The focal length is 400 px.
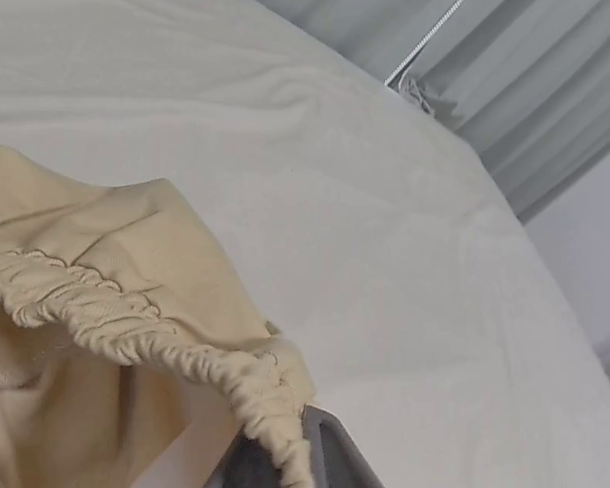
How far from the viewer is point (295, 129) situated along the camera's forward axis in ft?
1.861

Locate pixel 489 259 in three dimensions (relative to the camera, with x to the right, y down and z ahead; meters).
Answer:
(0.397, 0.038, 0.817)

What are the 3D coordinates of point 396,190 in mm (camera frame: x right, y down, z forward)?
(161, -92, 687)

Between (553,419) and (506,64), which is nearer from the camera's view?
(553,419)

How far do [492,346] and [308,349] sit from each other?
372 millimetres

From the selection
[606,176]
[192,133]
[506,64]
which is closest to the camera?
[192,133]

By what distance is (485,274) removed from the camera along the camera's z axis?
2.434 ft

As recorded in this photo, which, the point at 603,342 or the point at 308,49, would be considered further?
the point at 603,342

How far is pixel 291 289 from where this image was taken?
0.365 meters

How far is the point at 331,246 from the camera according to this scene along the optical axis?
1.476 feet

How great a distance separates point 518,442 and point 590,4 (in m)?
1.488

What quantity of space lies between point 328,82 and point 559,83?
3.935 ft

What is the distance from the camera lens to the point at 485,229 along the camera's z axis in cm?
94.4

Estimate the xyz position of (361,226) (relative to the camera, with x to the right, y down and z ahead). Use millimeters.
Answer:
(75, -22, 522)

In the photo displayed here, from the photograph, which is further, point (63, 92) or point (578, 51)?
point (578, 51)

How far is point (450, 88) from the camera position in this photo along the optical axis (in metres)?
1.328

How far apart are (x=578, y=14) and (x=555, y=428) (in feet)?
4.553

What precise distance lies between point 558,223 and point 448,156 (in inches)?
49.69

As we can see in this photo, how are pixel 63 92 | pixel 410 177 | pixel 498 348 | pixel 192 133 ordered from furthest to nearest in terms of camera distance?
pixel 410 177, pixel 498 348, pixel 192 133, pixel 63 92

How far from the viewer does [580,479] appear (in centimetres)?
52.0

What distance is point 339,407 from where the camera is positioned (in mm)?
320

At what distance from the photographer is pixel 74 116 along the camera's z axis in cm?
30.0

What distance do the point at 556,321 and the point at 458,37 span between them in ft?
3.066
